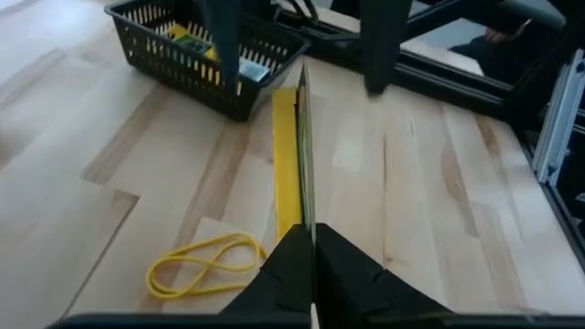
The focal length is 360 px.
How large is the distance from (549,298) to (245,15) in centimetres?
36.7

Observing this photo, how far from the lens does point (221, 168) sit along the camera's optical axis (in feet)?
0.91

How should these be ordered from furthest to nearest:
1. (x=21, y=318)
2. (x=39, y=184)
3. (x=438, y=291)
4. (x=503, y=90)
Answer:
(x=503, y=90), (x=438, y=291), (x=39, y=184), (x=21, y=318)

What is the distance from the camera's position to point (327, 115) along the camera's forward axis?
1.215ft

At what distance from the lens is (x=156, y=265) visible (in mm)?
206

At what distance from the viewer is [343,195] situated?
296mm

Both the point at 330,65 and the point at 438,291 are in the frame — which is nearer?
the point at 438,291

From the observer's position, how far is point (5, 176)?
0.22 m

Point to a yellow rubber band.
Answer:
[202,265]

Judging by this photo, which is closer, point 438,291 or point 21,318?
point 21,318

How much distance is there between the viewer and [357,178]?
0.31m

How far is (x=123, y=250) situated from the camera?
208mm

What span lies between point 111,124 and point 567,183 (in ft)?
1.88

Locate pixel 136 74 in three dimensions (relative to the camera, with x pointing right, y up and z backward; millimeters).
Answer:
(-145, 84, -331)

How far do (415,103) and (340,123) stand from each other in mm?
130

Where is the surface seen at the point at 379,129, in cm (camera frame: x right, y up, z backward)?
(8.9, 3.6, -37.9)

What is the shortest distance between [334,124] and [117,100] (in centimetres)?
20.0

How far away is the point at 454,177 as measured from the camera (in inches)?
14.03
